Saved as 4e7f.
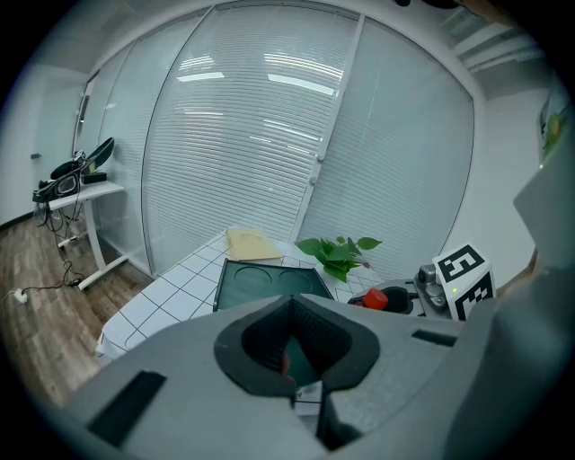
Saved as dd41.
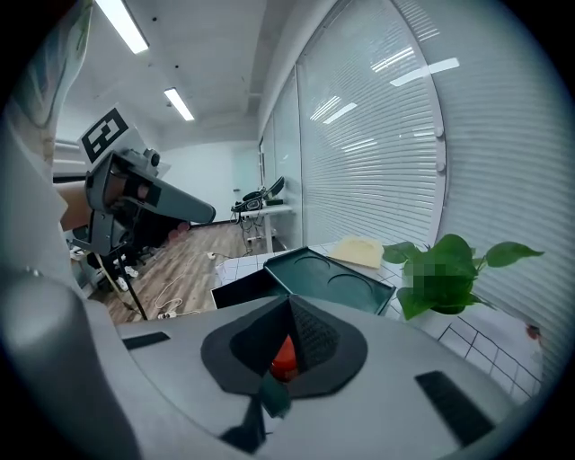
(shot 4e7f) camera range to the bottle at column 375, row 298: 149 millimeters
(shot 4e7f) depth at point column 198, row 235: 747 millimeters
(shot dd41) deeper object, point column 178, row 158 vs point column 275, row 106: Point column 178, row 158
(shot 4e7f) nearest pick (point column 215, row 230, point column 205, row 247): Point column 205, row 247
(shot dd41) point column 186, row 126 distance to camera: 2955 millimeters
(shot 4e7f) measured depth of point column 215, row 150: 588 millimeters
